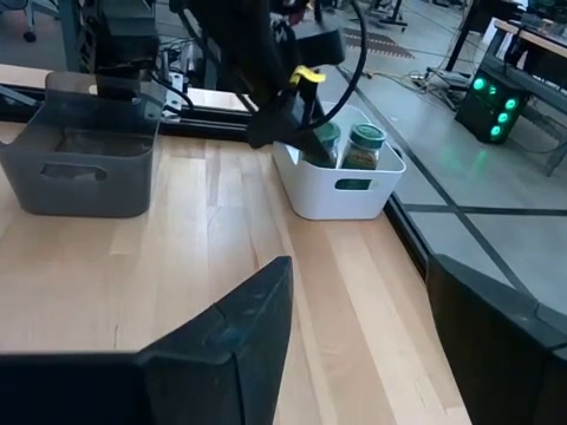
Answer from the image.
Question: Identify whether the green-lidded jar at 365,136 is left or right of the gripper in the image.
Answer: right

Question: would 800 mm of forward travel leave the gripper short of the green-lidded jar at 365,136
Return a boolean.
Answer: false

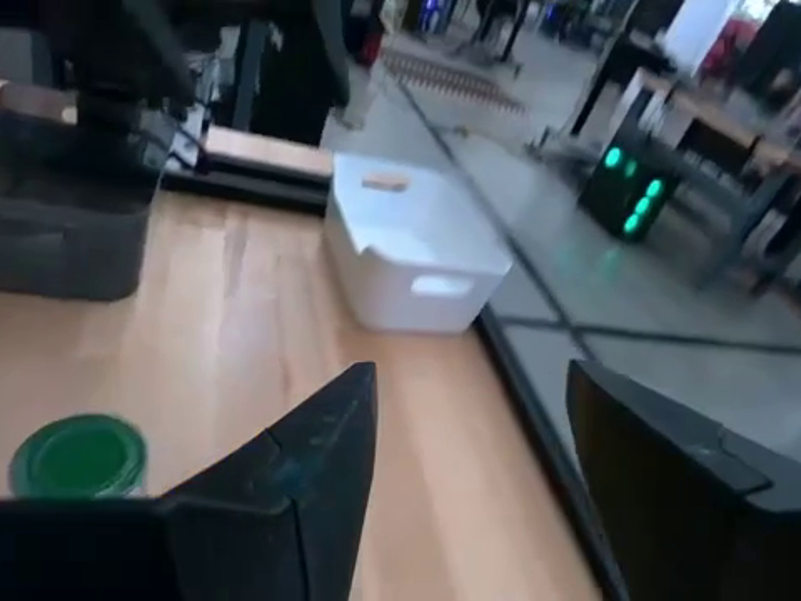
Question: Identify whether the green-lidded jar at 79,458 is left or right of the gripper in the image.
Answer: left

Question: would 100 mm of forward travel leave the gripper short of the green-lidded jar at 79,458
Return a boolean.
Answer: false

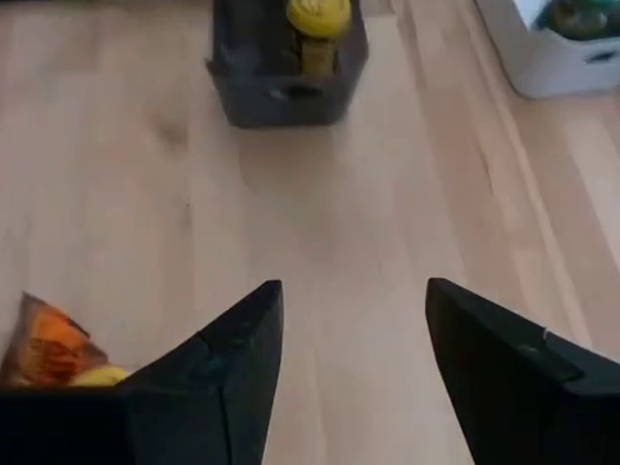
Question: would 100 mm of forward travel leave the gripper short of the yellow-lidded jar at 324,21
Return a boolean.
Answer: true

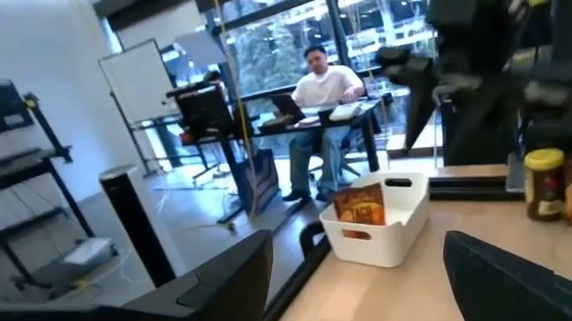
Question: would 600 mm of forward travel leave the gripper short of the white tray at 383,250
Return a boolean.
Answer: false

